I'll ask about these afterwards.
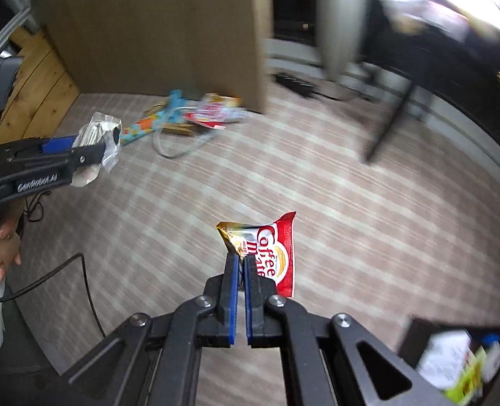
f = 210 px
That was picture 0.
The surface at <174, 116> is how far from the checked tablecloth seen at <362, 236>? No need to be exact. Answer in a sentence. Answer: The checked tablecloth seen at <362, 236> and the surface at <174, 116> are 28 cm apart.
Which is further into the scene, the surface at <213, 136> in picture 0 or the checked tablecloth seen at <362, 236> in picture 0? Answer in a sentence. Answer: Given the surface at <213, 136> in picture 0 and the checked tablecloth seen at <362, 236> in picture 0, the farther one from the lens is the surface at <213, 136> in picture 0.
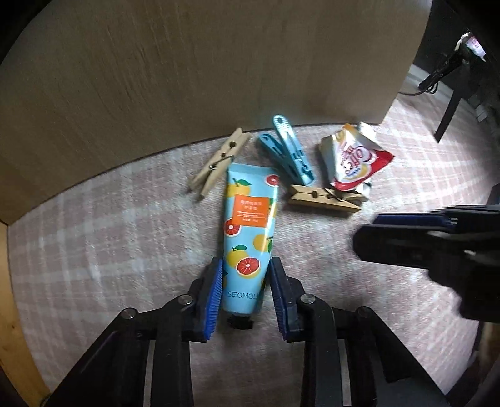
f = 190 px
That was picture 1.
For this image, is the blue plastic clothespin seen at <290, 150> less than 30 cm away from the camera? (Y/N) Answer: Y
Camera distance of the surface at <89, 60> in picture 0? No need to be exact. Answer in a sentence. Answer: The estimated depth of the surface at <89, 60> in picture 0 from the camera is 26 cm.
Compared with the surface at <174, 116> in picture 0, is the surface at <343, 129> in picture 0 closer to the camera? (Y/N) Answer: Y
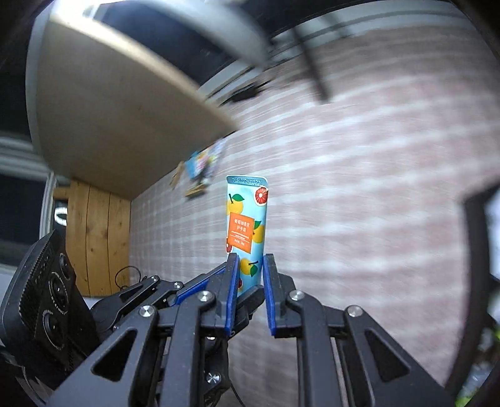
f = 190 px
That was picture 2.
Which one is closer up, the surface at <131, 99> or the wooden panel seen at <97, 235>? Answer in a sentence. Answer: Between the wooden panel seen at <97, 235> and the surface at <131, 99>, the nearer to the camera turns out to be the surface at <131, 99>.
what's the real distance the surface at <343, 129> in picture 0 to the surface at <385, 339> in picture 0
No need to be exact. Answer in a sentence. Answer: The estimated distance from the surface at <385, 339> in picture 0 to the surface at <343, 129> in picture 0 is 25 cm.
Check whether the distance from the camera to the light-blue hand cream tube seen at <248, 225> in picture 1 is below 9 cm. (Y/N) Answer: N
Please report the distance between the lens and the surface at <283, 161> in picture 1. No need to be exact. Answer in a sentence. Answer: From the lens, the surface at <283, 161> in picture 1 is about 13 cm away.
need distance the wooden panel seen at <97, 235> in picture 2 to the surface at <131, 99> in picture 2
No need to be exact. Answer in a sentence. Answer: The straight-line distance between the wooden panel seen at <97, 235> in picture 2 and the surface at <131, 99> in picture 2 is 50 cm.
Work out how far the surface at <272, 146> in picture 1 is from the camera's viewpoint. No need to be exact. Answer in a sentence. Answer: The camera is separated from the surface at <272, 146> in picture 1 by 13 cm.
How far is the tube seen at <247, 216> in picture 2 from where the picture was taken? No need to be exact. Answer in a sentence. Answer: Measured from the camera, the tube seen at <247, 216> in picture 2 is 12 cm away.
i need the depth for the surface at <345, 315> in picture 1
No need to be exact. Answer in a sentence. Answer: Along the camera's viewing axis, the surface at <345, 315> in picture 1 is 7 cm out.
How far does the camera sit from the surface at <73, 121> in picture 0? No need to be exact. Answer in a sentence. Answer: From the lens, the surface at <73, 121> in picture 0 is about 34 cm away.
